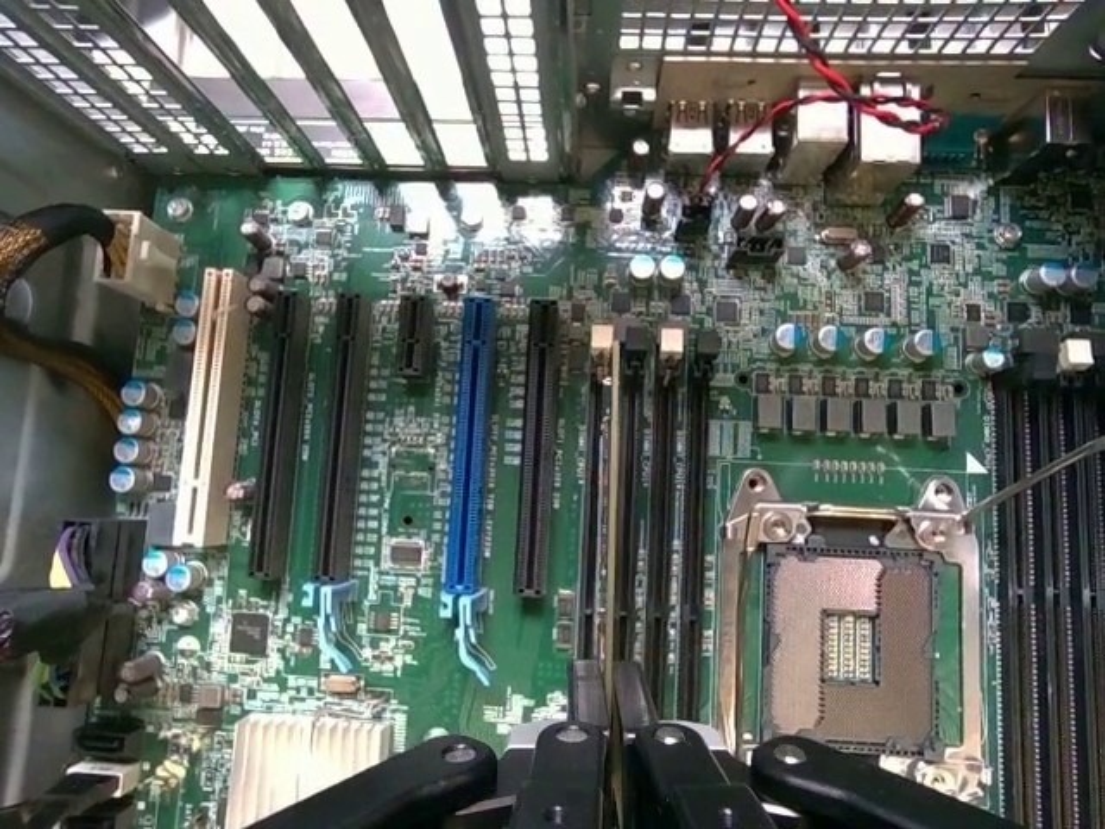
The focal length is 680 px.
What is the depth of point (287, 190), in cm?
23.0
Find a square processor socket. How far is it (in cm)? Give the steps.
Position in the image: (850, 626)
Edges: (769, 648), (929, 651)
Span in the image = √((929 - 769)² + (651 - 648)²) = 160 px
Actual span ≈ 4.7 cm
Distance from the camera = focal length × actual span / span in the image = 680 × 4.7 / 160 = 20.0 cm
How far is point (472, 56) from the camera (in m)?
0.163
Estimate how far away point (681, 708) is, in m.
0.201
